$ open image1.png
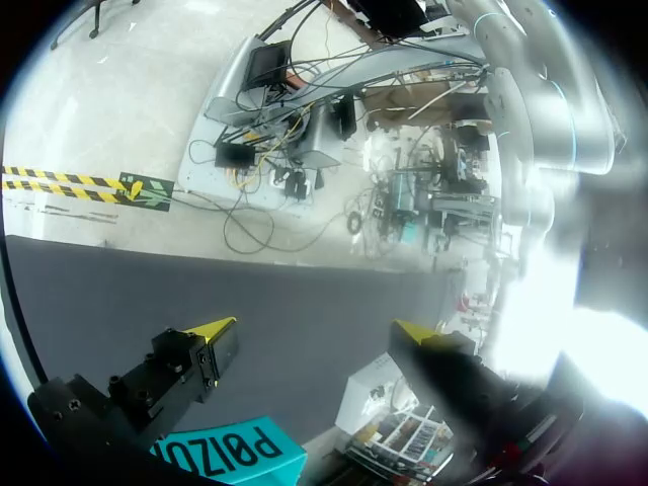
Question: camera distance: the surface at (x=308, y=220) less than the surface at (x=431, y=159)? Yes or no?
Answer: yes

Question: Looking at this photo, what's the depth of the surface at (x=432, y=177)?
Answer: about 210.9 cm

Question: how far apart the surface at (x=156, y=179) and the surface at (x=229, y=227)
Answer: about 46.8 cm

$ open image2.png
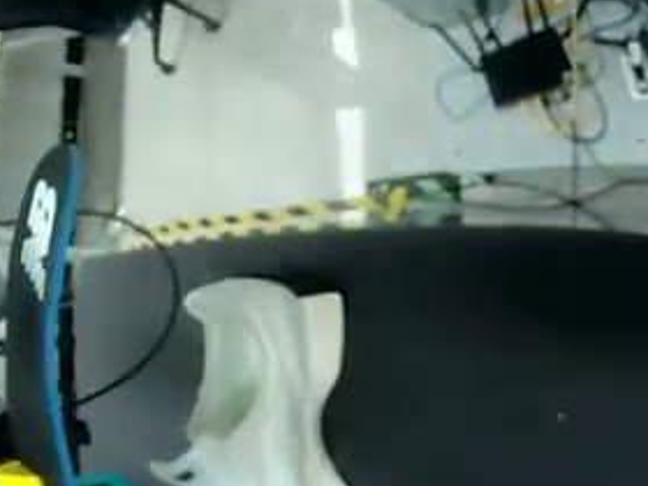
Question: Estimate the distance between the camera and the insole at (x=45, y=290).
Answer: about 19.3 cm

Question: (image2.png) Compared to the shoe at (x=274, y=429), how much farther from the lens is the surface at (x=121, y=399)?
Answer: about 36.2 cm

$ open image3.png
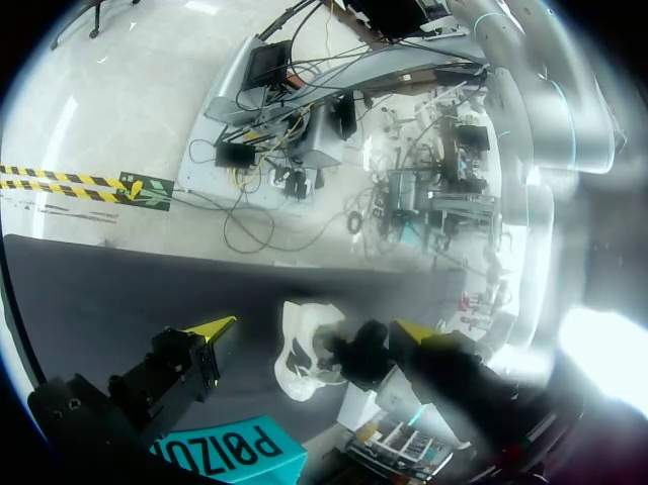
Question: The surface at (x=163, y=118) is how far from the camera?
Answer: about 70.3 cm

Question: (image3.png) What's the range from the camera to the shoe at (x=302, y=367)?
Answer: about 38.9 cm

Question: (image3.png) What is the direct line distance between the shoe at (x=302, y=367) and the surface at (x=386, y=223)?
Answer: about 193.5 cm

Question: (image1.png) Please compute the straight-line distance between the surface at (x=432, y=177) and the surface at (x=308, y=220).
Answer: about 164.8 cm

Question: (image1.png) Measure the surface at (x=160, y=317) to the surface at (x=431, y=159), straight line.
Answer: about 317.9 cm

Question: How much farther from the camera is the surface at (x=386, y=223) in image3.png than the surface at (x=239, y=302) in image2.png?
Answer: 175.1 cm

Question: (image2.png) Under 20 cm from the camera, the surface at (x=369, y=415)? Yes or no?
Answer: no

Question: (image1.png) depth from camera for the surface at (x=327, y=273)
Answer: about 50.8 cm

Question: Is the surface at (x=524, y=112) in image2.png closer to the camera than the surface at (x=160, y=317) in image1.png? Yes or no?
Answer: no

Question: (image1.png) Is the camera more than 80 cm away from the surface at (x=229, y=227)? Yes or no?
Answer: yes

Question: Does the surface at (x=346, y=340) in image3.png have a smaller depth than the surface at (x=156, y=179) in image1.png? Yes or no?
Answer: yes

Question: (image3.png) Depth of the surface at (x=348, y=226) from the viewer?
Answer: about 176.1 cm

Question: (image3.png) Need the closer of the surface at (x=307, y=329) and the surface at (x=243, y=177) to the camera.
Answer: the surface at (x=307, y=329)

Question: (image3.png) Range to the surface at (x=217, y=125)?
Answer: about 82.6 cm

